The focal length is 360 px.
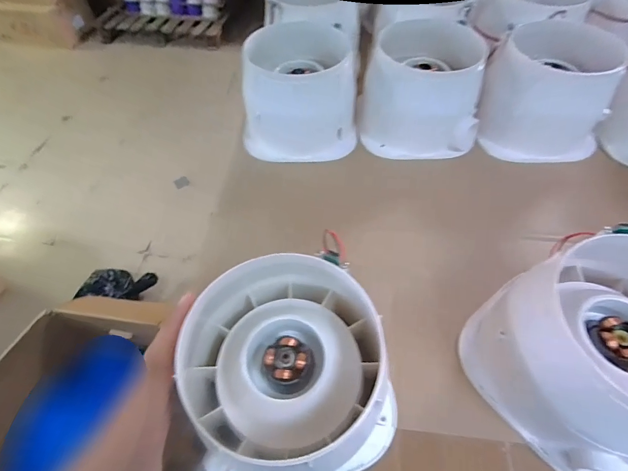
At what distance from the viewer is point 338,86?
37.4 cm

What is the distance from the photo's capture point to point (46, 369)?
1.156 metres

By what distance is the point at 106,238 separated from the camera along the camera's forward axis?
192.8cm

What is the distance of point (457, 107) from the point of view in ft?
1.273

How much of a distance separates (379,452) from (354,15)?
1.612 feet

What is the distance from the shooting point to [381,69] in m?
0.386

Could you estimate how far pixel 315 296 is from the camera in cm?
27.1

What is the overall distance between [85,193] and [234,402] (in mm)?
2194

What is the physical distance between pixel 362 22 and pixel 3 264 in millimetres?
1865

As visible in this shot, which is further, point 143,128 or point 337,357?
point 143,128

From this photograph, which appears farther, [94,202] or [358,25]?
[94,202]

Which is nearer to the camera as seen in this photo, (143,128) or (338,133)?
(338,133)

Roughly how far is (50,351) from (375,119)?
1.299 meters

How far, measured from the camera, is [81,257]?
6.316 ft

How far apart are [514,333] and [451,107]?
0.256 metres

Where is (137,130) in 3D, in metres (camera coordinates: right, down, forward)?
(-1.003, -0.597, 2.038)

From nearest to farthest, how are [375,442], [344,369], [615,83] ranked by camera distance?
[344,369]
[375,442]
[615,83]

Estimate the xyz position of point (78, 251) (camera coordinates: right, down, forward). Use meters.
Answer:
(-1.252, 0.088, 1.907)

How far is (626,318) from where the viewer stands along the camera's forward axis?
23.4 centimetres

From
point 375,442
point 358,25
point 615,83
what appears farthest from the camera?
point 358,25

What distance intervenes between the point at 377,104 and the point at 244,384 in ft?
1.067

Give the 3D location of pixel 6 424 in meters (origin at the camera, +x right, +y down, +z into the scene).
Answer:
(-0.926, 0.571, 1.079)

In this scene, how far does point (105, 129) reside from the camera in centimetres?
203.8
